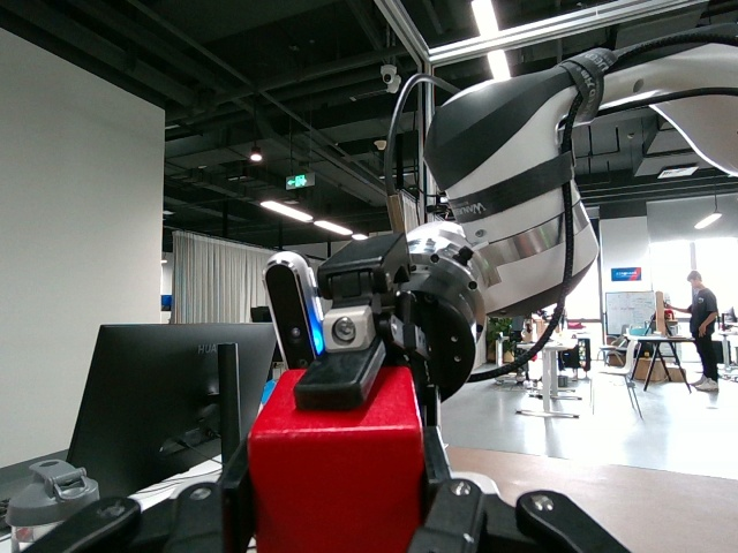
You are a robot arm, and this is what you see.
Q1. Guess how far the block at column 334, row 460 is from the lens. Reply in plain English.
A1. It's about 0.118 meters away.

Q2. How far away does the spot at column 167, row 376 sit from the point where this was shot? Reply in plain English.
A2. Looks like 0.853 meters.

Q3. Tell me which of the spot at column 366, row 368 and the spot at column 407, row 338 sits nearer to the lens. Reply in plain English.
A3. the spot at column 366, row 368

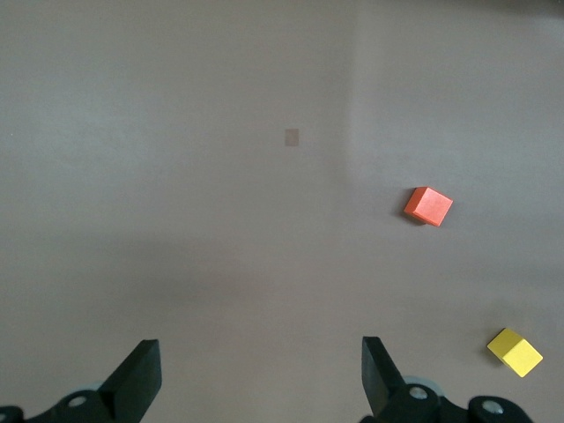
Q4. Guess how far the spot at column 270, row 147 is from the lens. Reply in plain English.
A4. It's about 0.587 meters away.

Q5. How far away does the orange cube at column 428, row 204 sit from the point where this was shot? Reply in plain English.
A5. Looks like 0.553 meters.

